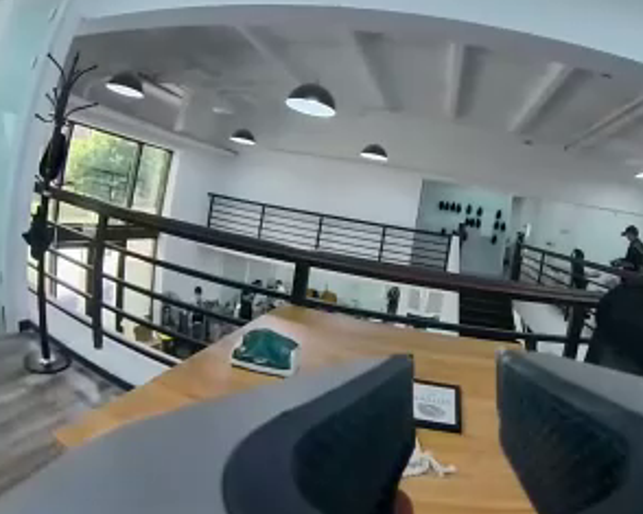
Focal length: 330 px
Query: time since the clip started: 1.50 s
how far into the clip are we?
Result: 1.50 s
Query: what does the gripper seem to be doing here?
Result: it seems to be reaching over a wooden table with a few items on it, maybe to pick something up.
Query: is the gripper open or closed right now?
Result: it's open
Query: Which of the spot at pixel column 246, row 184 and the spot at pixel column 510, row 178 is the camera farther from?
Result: Looks like the spot at pixel column 246, row 184.
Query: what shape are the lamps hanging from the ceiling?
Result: they're shaped like domes, rounded on top and open at the bottom.
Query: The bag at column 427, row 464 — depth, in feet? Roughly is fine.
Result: It's about 2 ft away.
